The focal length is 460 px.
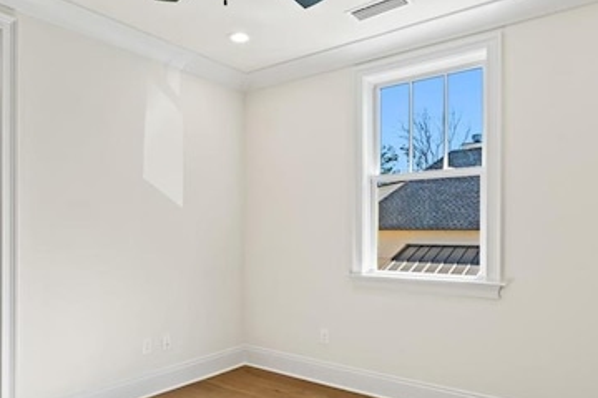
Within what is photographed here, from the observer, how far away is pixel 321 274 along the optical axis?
12.9 ft

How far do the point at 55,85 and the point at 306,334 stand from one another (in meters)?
2.73

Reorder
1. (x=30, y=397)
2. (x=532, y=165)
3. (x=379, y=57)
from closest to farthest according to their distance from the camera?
(x=30, y=397), (x=532, y=165), (x=379, y=57)

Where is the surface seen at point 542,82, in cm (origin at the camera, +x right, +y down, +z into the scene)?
(148, -71, 310)

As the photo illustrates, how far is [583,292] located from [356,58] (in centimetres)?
224

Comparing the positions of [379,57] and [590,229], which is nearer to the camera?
[590,229]

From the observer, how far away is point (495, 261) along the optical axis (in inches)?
125

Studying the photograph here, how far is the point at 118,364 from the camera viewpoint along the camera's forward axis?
318 cm

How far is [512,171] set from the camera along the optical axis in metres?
3.17

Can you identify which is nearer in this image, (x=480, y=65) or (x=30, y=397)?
(x=30, y=397)

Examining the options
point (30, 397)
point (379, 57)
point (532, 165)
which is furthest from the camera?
point (379, 57)

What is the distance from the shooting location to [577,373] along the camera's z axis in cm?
287

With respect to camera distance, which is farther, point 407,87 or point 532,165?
point 407,87

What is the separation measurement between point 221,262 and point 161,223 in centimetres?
78

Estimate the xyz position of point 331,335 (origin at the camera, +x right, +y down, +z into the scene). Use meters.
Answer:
(0.25, 1.14, 3.82)

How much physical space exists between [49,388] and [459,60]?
3563mm

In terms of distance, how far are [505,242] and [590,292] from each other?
1.73 ft

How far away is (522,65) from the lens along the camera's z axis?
3.18 metres

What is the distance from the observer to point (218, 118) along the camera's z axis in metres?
4.18

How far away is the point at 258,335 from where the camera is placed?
167 inches

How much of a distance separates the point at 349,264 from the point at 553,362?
4.87 ft

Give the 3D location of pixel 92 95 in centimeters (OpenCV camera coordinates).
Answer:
(-145, -72, 312)

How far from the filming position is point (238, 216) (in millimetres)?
4372
